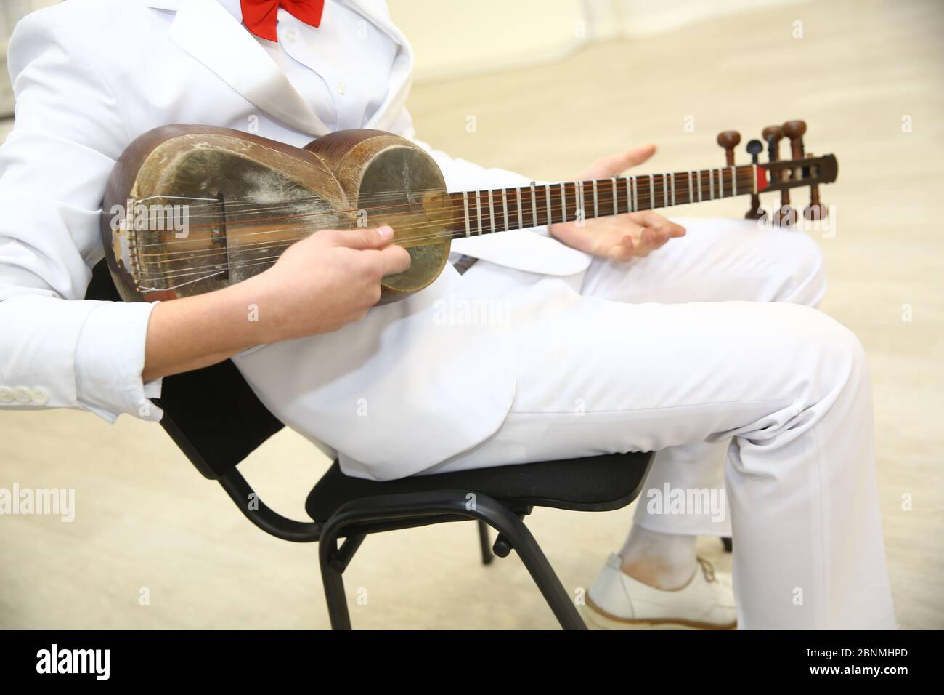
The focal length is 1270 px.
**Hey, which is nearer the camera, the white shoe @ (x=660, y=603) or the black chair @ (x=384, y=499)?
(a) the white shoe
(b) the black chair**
(b) the black chair

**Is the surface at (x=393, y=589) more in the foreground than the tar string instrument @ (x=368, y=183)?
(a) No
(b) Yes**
(a) No

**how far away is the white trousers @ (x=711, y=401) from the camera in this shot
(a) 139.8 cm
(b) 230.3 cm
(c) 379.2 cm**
(a) 139.8 cm

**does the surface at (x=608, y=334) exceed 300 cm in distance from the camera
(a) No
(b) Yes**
(a) No

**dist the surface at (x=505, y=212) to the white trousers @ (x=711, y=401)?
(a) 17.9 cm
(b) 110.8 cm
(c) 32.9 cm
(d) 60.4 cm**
(c) 32.9 cm

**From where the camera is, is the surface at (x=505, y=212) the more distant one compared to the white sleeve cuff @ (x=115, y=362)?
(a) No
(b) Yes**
(b) Yes

